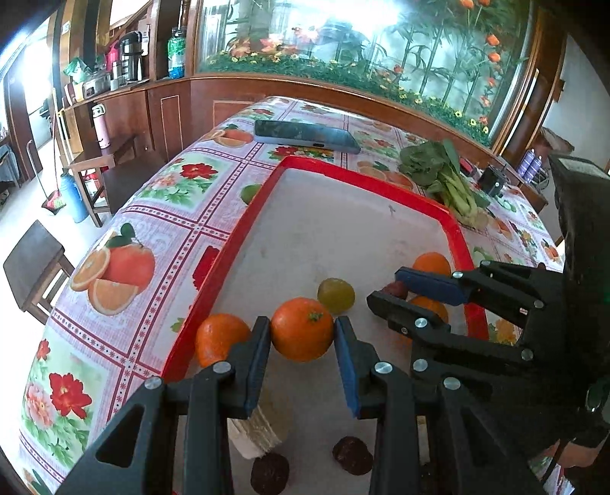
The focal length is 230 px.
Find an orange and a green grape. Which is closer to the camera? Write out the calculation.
Orange: at (302, 329), depth ≈ 10.6 cm
Green grape: at (335, 295), depth ≈ 14.8 cm
Depths: 10.6 < 14.8
Answer: orange
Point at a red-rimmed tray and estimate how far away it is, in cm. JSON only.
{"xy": [243, 224], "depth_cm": 16.6}
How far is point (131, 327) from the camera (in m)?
0.120
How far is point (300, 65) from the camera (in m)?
0.843
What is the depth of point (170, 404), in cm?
6.0
